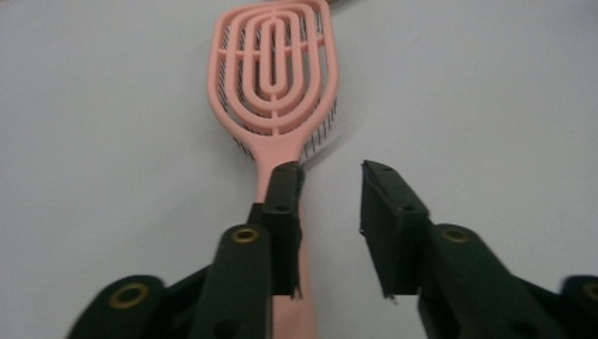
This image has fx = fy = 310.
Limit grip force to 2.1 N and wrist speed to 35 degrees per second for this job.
Along the viewing direction, how far away is the brush at (x=272, y=78)? I need it in cm. Leave out the unit. -> 17.3
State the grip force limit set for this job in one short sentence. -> The grip force limit is 2.1 N.
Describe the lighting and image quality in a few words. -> Dim lighting, slightly soft and grainy.
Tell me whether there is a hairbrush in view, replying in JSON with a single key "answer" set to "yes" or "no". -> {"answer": "yes"}
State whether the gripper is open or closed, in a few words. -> The gripper is open.
